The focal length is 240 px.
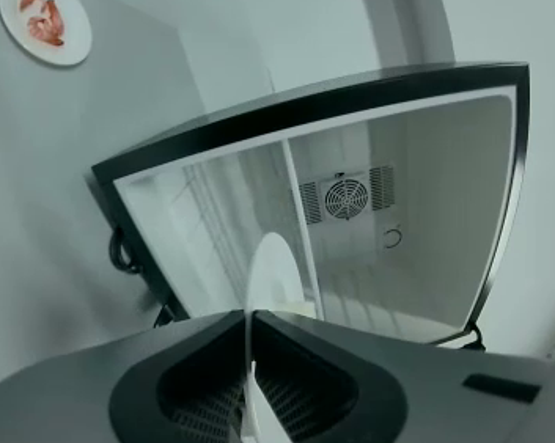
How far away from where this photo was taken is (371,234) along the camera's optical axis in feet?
1.61

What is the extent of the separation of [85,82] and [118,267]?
25.7 cm

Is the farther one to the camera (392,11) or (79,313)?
(392,11)

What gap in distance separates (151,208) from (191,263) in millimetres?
108

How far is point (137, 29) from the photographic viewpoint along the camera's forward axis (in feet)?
1.15

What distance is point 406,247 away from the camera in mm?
500

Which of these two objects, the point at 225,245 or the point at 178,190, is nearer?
the point at 178,190

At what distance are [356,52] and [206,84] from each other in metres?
0.46

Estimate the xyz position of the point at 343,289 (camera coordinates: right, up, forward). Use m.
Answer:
(0.136, -0.141, 0.482)

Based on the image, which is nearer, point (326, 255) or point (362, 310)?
point (362, 310)

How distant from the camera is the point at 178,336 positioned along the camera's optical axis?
8.1 cm

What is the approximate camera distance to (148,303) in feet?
1.00

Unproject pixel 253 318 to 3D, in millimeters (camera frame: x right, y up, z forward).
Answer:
(-10, -44, 105)

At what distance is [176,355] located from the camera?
0.07m

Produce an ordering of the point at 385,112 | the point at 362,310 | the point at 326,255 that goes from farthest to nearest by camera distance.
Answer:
the point at 326,255 > the point at 362,310 > the point at 385,112

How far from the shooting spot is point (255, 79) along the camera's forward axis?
636 millimetres

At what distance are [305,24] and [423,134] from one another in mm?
501

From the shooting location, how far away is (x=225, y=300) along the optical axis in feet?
1.39

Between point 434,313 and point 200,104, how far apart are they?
767 millimetres

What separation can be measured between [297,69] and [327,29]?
0.15 meters

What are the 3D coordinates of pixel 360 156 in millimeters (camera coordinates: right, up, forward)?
(149, 113, 405)

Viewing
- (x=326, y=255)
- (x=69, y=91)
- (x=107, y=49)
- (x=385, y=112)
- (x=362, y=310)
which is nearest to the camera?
(x=385, y=112)

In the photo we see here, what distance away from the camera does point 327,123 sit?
0.601ft
